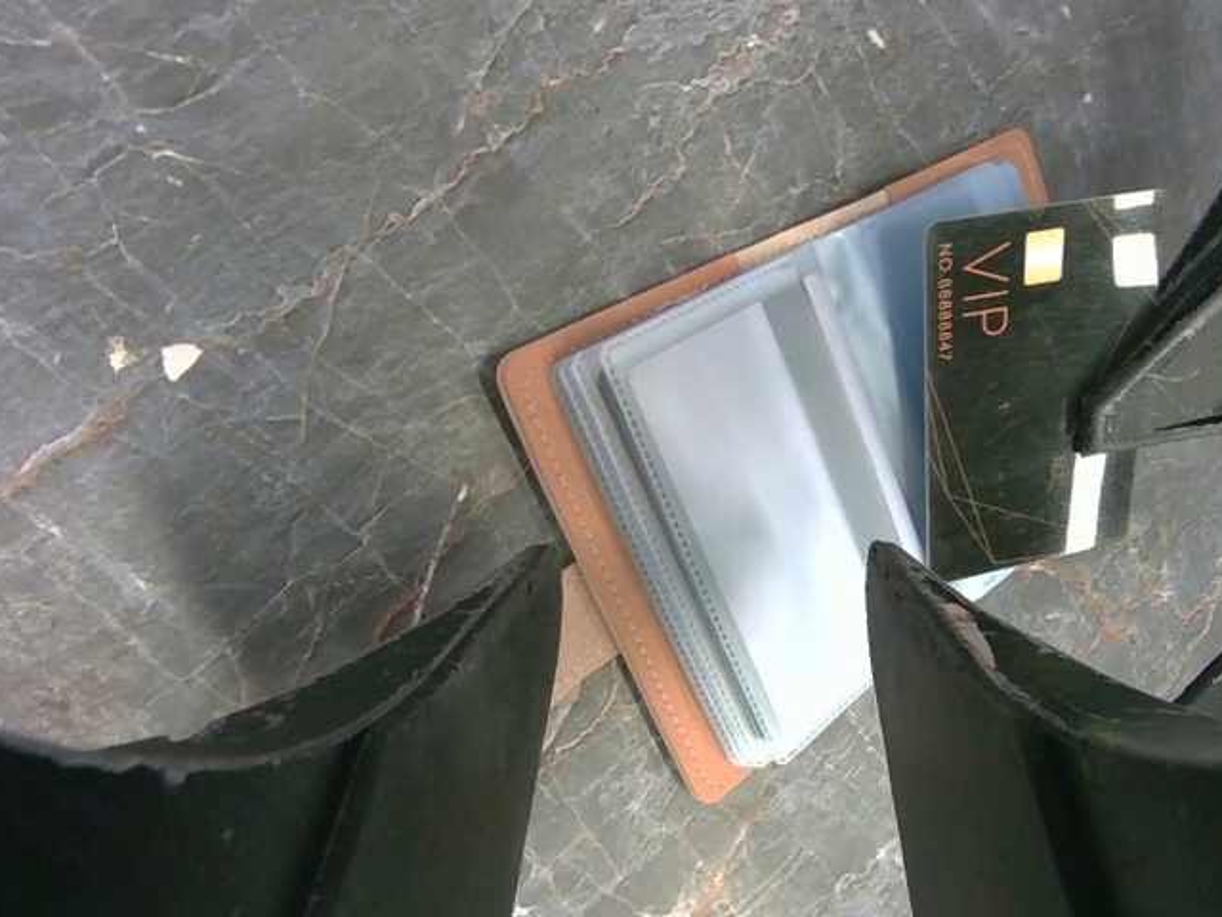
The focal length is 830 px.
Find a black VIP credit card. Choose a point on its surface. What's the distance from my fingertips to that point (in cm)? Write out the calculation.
Where the fingertips would meet: at (710, 564), depth ≈ 14.9 cm
Black VIP credit card: at (1043, 276), depth ≈ 17.1 cm
Forward = object depth − fingertip depth = 17.1 − 14.9 = 2.2 cm
Right of the fingertips ≈ 6.9 cm
Down from the fingertips ≈ -5.7 cm
Distance = √(forward² + right² + down²) = √(2.2² + 6.9² + (-5.7)²) = 9.2 cm
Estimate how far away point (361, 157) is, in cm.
14.0
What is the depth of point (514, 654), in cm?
11.1
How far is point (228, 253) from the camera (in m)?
0.131
